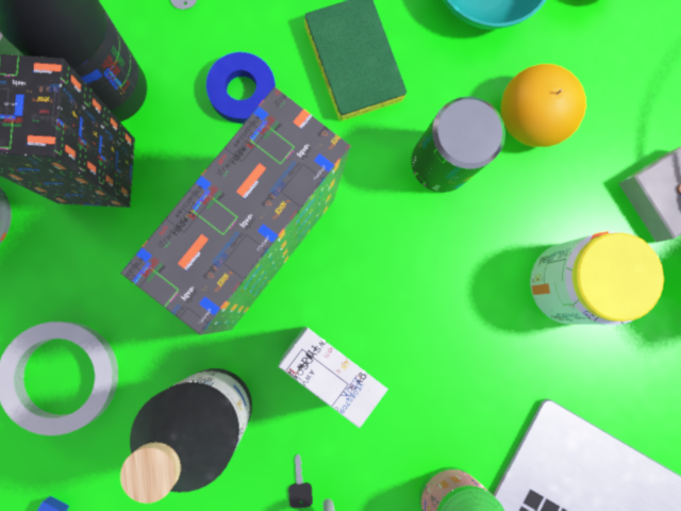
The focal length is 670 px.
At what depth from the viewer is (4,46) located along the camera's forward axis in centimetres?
63.4

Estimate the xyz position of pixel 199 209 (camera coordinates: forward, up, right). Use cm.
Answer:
(46.7, 3.2, -9.8)

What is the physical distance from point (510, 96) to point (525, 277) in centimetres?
18.8

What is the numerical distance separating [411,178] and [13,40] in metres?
0.388

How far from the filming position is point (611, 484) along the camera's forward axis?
681 mm

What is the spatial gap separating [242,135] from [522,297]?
373 mm

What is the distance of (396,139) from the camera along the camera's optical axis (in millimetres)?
714

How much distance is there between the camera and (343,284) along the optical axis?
0.695 metres

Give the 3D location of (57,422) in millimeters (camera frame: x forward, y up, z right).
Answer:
(642, -158, -269)

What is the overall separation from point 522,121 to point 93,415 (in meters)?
0.506

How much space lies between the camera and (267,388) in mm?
681

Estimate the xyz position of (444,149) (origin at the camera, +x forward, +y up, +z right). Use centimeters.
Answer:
(59.0, 9.3, 9.1)

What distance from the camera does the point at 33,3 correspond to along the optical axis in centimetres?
47.4

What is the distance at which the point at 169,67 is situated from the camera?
2.315 ft

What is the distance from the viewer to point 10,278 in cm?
67.5

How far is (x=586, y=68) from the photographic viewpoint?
735 millimetres
